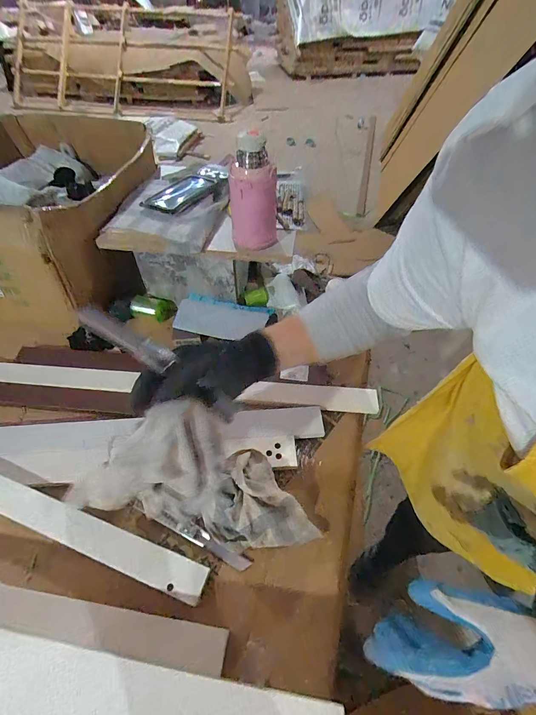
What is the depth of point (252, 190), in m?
0.592
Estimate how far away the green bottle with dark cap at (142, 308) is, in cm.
84.9
